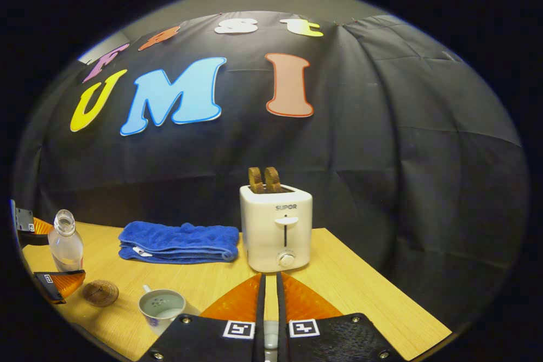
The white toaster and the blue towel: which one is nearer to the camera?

The white toaster.

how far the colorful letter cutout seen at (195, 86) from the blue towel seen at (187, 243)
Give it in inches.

About 20.7 in.

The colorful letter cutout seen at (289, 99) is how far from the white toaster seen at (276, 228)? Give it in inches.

About 18.5 in.

